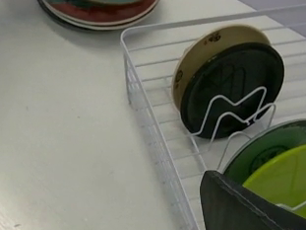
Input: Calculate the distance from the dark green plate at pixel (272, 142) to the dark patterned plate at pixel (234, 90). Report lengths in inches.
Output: 4.1
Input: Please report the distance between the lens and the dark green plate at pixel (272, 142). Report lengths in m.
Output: 0.421
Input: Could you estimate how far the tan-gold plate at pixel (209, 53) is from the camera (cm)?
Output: 48.6
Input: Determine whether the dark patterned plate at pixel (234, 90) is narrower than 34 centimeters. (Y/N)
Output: Y.
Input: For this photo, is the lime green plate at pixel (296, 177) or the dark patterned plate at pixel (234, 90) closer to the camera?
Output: lime green plate
